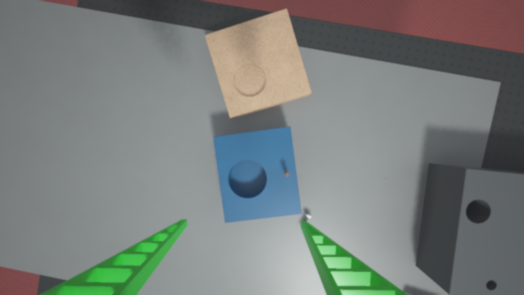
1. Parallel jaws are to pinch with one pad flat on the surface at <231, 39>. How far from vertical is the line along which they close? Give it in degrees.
0
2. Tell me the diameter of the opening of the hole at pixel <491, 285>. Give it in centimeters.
1.2
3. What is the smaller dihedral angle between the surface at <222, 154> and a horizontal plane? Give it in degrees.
0
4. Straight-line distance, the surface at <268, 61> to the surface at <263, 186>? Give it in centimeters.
16.1
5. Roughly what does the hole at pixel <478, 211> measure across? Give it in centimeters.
2.7
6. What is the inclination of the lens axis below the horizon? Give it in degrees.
87
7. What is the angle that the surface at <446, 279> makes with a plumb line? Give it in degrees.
0
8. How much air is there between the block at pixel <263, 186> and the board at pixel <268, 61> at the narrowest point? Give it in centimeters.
2.2
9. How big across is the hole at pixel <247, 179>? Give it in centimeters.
4.8
